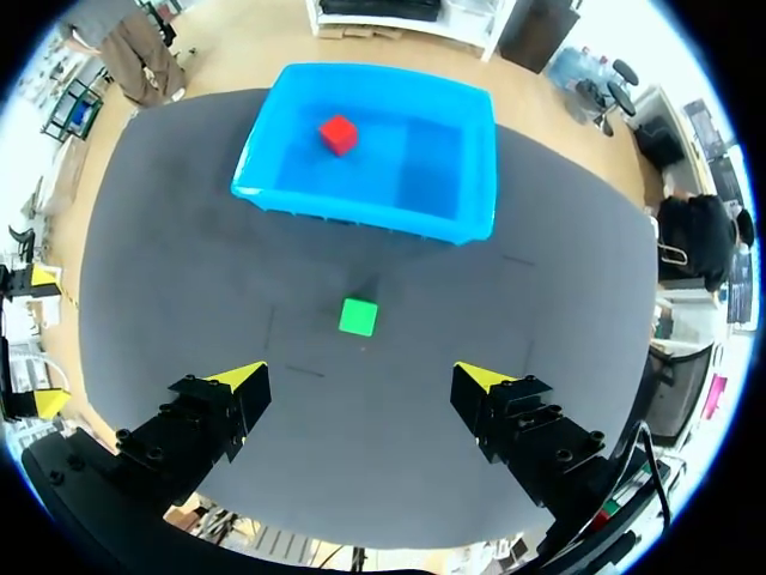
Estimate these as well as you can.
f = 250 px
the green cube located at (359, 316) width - 31 millimeters
